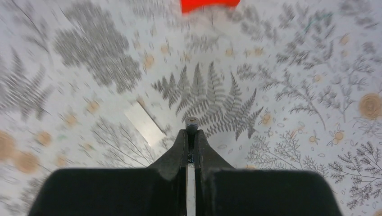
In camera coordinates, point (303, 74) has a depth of 279 mm.
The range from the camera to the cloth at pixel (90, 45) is 255 mm.
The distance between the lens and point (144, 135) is 263 mm.
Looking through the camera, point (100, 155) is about 264 mm away.
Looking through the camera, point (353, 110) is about 288 mm away.
